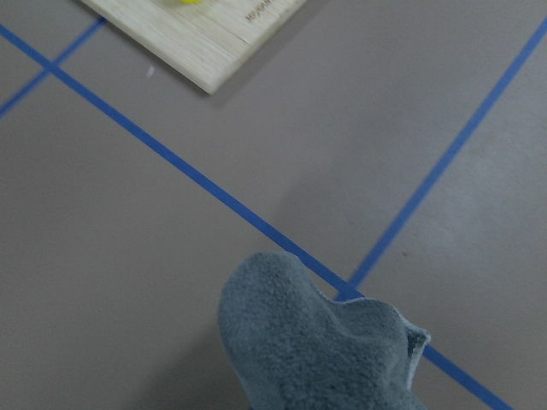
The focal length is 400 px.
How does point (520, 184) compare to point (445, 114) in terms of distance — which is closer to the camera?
point (520, 184)

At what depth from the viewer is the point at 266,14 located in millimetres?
418

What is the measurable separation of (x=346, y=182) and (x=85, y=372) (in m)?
0.280

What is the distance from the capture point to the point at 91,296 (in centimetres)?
34.8

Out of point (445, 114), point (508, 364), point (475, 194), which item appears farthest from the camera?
point (445, 114)

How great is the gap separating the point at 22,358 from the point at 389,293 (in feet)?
1.040

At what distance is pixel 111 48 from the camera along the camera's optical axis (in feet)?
1.414

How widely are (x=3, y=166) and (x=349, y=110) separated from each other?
34.9cm

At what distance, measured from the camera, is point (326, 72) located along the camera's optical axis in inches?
16.06

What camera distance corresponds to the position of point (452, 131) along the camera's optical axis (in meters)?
0.381

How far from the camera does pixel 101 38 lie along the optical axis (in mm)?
436

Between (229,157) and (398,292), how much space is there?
0.198m

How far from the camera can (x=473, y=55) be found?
406 millimetres

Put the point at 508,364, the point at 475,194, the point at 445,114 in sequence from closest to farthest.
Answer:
the point at 508,364 < the point at 475,194 < the point at 445,114

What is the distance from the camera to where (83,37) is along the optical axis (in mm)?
438

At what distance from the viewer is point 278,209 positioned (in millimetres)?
365

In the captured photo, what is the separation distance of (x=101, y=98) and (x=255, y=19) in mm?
182

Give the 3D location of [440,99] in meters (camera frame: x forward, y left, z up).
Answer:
(0.392, -0.165, 0.104)

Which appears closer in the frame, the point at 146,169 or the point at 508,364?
the point at 508,364

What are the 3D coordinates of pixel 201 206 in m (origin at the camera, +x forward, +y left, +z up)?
(0.369, 0.068, -0.002)

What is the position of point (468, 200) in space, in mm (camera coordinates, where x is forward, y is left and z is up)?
(359, -177, 3)

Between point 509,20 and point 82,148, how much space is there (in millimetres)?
464

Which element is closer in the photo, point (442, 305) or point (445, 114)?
point (442, 305)
